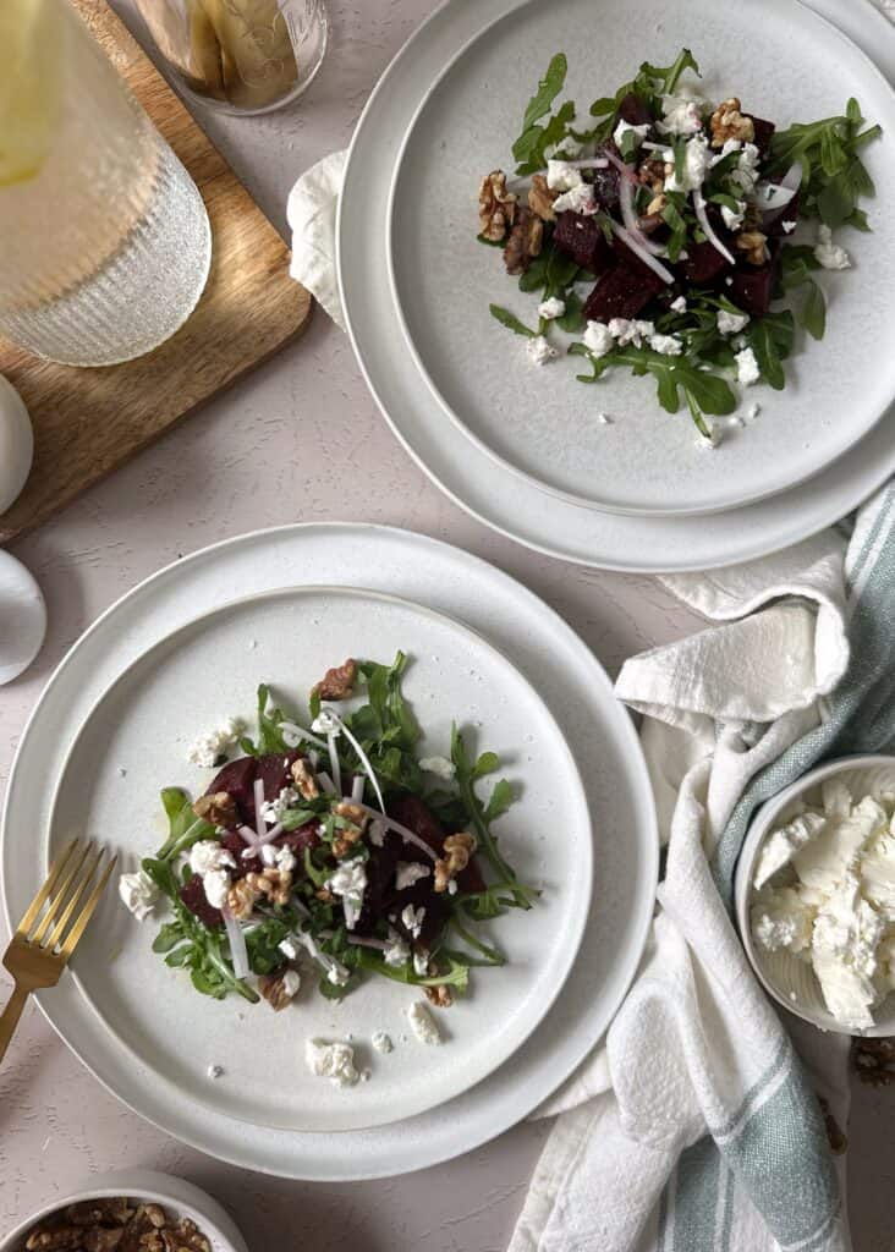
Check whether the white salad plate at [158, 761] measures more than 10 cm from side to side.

yes

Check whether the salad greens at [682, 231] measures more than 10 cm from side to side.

yes

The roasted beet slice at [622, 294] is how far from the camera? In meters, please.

0.641

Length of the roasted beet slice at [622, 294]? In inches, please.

1.2

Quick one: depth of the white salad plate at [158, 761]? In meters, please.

0.674

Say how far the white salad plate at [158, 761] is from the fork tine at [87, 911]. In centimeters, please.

6.5

